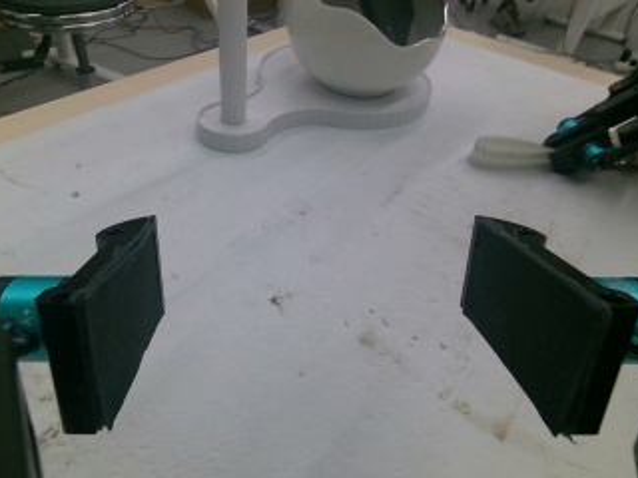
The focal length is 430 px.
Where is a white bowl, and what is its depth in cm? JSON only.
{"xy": [349, 56], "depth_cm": 34.0}
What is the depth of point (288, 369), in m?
0.201
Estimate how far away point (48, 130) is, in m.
0.340
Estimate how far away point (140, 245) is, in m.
0.089
